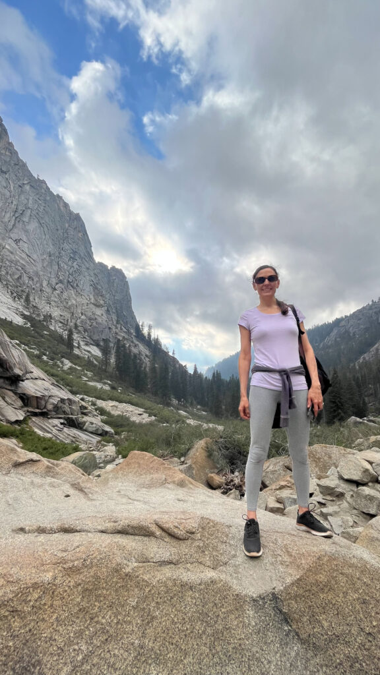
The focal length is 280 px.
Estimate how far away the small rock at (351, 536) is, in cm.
344.2
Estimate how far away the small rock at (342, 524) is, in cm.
395.0
